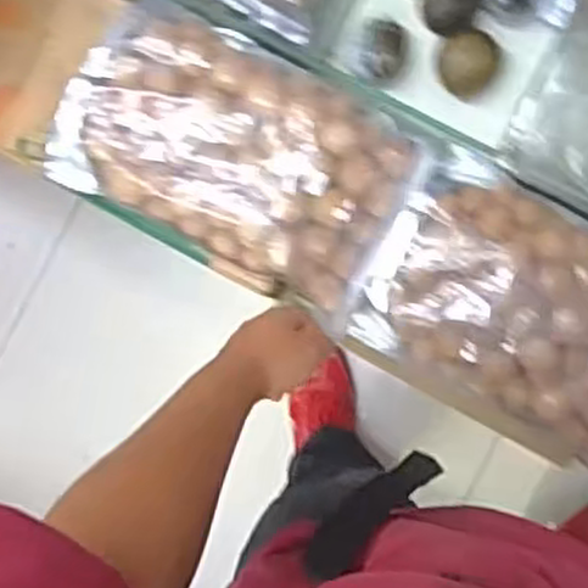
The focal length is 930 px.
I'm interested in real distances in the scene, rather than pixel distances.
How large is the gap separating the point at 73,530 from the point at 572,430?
1.595 ft

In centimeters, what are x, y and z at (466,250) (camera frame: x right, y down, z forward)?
(15.3, -3.9, 82.1)

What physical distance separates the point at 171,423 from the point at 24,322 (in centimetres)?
104.4

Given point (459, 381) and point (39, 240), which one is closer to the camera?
point (459, 381)

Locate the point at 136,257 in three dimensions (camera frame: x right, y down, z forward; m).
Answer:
(-0.255, -0.059, 1.536)

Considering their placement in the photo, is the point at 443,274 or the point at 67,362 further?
the point at 67,362

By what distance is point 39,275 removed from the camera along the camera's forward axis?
153.0cm

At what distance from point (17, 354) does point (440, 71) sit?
0.947m

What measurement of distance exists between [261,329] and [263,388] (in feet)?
0.160

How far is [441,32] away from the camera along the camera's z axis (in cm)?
88.9

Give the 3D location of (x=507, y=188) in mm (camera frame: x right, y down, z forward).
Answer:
(191, -95, 828)

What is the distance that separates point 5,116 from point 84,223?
0.617 metres

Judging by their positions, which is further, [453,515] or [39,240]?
[39,240]

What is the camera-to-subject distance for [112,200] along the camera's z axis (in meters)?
0.851

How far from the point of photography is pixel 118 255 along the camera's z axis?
153.3 cm

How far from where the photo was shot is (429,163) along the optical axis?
2.735ft

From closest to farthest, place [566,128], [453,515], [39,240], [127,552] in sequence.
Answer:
[127,552]
[453,515]
[566,128]
[39,240]

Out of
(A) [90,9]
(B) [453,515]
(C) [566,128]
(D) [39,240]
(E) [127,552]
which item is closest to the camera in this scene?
(E) [127,552]

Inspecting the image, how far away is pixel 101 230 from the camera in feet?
4.998

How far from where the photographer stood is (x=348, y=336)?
33.65 inches

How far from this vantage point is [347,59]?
2.936 ft

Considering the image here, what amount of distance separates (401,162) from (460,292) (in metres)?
0.129

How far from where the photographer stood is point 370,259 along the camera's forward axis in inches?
32.80
